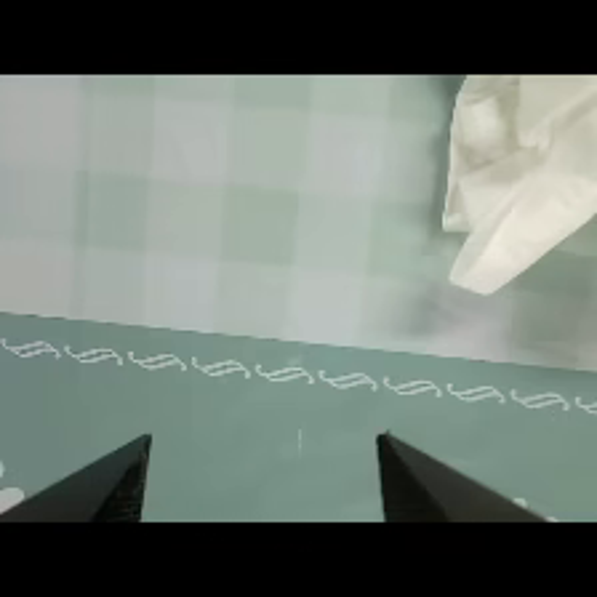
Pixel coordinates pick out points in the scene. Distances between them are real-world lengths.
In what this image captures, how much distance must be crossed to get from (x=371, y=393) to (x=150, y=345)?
0.430 ft

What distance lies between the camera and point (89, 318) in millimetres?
349

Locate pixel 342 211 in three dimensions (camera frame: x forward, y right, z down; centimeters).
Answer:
(33.6, 4.6, -6.6)

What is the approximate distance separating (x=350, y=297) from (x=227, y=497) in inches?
5.48

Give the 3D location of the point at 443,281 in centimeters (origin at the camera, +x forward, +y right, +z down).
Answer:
(34.2, 10.3, -2.8)

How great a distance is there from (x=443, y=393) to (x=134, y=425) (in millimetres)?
181

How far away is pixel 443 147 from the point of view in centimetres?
32.8

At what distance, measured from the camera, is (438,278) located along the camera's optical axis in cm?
34.2

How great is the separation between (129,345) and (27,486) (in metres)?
0.104

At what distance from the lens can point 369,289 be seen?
13.54 inches

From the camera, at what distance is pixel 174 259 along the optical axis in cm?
34.2

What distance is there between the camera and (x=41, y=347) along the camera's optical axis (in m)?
0.351

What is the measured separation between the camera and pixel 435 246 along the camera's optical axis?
33.8 cm

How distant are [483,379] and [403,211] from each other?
10.8 centimetres

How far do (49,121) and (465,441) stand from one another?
295 millimetres

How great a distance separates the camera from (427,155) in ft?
1.079

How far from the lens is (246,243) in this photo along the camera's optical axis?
340 millimetres

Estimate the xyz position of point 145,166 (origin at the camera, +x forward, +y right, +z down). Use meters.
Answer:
(0.333, -0.062, -0.090)
